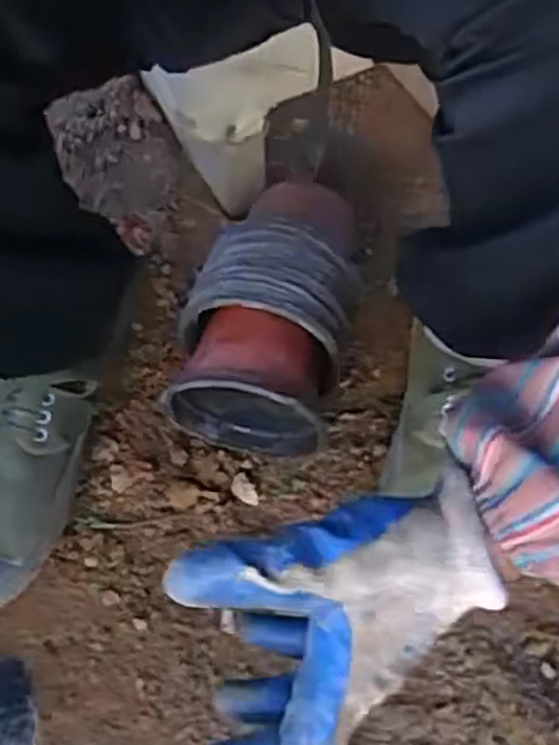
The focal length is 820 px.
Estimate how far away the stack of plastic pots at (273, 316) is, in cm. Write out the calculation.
Opposite edges: (302, 182), (232, 449)
True size ≈ 18.0 cm
Size in the image = √((302 - 232)² + (449 - 182)²) = 276 px
Distance from the camera = focal length × true size / size in the image = 820 × 18.0 / 276 = 53.5 cm
